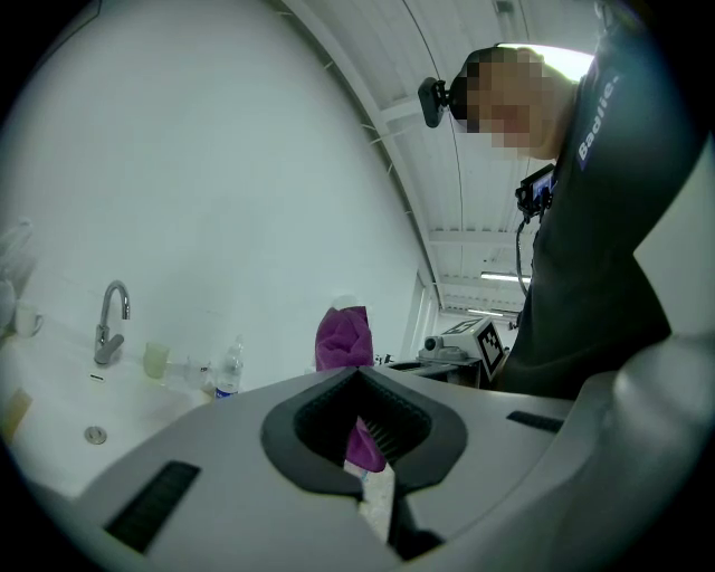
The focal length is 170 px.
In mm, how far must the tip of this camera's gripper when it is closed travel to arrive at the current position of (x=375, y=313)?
1553

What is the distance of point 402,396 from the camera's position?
70 mm

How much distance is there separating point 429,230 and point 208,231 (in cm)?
284.5

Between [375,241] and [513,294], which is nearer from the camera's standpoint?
[375,241]

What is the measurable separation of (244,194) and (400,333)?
2.321 m

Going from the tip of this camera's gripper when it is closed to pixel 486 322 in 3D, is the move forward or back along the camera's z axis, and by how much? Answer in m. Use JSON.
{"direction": "forward", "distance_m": 0.084}

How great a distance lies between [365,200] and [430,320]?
3.523 metres

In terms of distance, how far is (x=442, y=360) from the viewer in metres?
0.204

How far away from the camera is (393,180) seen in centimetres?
177.6

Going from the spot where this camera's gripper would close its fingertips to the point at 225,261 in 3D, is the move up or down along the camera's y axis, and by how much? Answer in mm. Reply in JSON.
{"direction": "up", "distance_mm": 147}

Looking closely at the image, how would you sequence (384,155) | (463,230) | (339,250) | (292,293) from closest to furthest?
1. (292,293)
2. (339,250)
3. (384,155)
4. (463,230)

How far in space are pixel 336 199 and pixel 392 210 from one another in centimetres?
96.3

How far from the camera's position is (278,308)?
76.9 centimetres

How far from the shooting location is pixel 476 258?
9.191ft

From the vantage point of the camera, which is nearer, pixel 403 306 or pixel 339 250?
pixel 339 250

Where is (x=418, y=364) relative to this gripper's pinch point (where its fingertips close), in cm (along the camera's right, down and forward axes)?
(8.0, 6.0, 11.2)

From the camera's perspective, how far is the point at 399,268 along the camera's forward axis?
81.26 inches

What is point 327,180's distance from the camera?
37.36 inches

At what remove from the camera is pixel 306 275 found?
2.947 ft

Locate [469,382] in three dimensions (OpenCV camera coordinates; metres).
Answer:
(0.135, 0.116, 0.165)

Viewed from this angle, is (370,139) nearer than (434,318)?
Yes

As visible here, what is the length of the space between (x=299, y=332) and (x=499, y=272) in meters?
3.879

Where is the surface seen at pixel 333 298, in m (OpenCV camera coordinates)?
(-0.157, 0.083, 1.102)

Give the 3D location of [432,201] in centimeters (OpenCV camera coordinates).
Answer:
(101.8, -114.4, 202.3)

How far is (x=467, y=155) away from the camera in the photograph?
126.7cm

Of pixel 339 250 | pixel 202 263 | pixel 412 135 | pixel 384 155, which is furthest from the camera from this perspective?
pixel 384 155

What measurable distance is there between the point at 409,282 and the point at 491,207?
5.040 feet
